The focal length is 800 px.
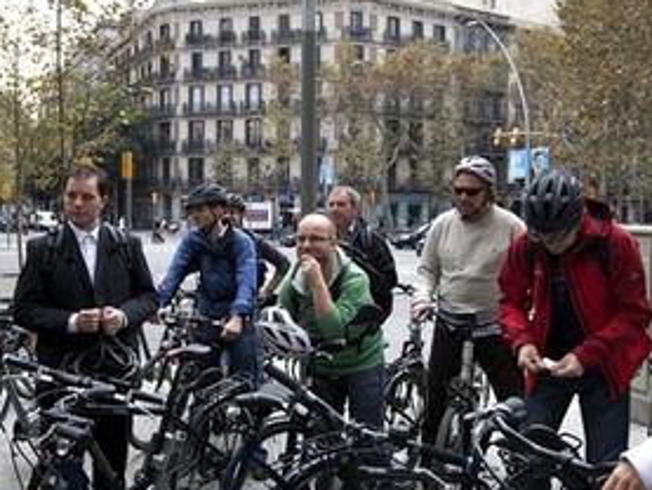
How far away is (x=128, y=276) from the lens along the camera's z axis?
493cm

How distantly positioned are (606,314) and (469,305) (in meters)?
1.29

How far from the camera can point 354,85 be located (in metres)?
52.7

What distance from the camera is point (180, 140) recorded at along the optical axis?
225 feet

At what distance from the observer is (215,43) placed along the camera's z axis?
66395 millimetres

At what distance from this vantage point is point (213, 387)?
16.1 ft

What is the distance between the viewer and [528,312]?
419 centimetres

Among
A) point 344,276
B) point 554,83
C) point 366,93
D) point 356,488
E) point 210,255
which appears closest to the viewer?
point 356,488

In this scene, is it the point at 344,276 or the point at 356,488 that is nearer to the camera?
the point at 356,488

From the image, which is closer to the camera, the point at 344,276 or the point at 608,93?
the point at 344,276

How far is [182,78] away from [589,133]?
40516mm

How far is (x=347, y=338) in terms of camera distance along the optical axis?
4.50m

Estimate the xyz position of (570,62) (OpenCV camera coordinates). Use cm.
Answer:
(859, -640, 2805)

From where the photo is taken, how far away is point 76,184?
15.6 feet

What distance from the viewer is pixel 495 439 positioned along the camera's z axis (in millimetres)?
3115

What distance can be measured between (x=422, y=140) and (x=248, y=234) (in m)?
54.5

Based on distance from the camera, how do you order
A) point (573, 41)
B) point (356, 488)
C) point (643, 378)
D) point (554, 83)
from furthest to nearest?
point (554, 83) → point (573, 41) → point (643, 378) → point (356, 488)

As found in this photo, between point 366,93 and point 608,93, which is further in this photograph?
point 366,93

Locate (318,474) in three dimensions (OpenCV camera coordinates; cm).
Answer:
(-3, 90, 314)

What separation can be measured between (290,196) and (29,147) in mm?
43990

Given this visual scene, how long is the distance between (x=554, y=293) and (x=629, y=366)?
0.48m

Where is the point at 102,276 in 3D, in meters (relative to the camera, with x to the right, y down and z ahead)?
(-1.33, 0.19, 4.80)

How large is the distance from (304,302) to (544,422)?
1528 millimetres
